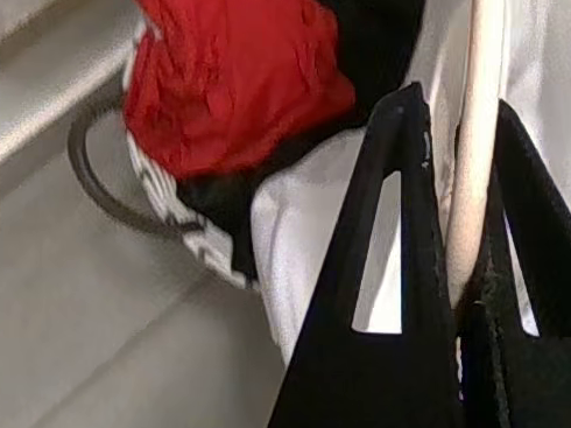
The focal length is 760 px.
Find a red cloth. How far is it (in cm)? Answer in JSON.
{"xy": [241, 85], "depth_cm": 58.7}
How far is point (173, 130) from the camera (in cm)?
61.4
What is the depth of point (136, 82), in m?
0.61
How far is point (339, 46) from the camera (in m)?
0.64
